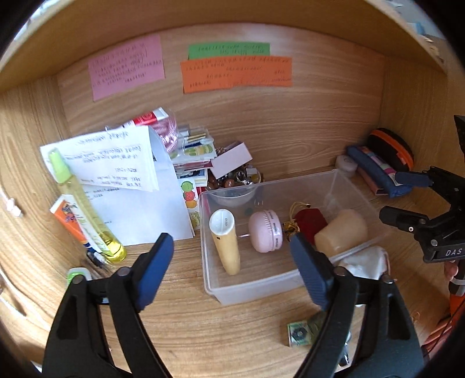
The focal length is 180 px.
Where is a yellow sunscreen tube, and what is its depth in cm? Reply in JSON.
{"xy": [224, 242], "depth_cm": 18.3}
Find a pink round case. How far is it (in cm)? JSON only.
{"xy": [265, 231], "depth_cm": 22.8}
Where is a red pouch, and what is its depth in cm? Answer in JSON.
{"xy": [310, 222], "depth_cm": 27.6}
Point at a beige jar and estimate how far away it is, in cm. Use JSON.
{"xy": [341, 232], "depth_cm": 21.0}
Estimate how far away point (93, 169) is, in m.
0.165
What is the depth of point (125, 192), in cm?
22.8
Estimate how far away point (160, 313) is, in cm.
18.9
